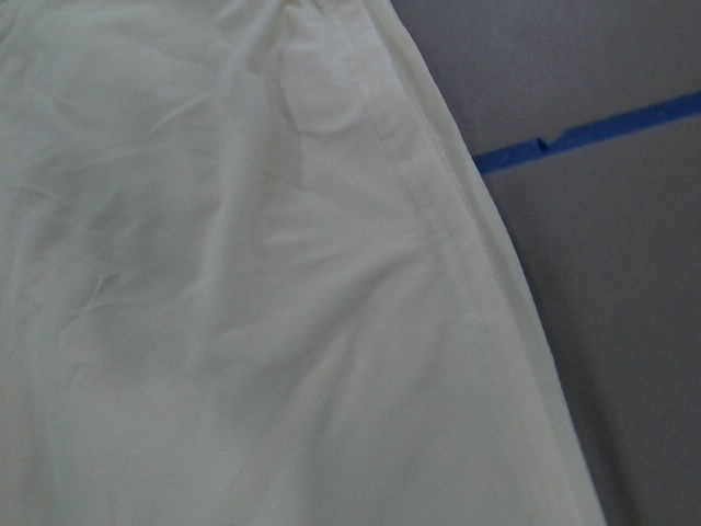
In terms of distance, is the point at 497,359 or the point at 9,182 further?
the point at 9,182

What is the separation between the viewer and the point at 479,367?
0.229 metres

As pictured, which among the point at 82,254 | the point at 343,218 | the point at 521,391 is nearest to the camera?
the point at 521,391

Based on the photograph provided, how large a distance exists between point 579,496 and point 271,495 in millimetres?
138

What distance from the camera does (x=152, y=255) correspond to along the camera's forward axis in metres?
0.261

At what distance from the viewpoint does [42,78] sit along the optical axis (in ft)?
0.922

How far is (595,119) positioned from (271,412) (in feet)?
0.665

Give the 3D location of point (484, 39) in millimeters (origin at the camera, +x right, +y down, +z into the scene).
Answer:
(64, -106, 243)

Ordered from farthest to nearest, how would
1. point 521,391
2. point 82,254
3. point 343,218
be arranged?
point 82,254, point 343,218, point 521,391

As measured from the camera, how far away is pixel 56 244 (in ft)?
0.914

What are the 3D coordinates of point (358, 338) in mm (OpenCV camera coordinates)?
(3, 36, 238)

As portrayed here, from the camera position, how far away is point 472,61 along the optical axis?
244 millimetres

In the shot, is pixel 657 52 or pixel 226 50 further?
pixel 226 50

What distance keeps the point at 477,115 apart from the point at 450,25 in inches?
1.88

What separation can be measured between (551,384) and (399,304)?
2.96 inches

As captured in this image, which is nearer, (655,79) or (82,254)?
(655,79)

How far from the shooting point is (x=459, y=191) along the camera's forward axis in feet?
0.778

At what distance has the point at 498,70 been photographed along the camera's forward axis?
24.1 cm

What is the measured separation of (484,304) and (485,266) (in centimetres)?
1.7

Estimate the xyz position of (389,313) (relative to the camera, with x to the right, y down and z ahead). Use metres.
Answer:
(0.018, 0.025, 0.238)

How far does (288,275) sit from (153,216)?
3.23 inches

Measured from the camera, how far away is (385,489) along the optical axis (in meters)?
0.229

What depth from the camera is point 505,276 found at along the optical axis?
0.759 ft
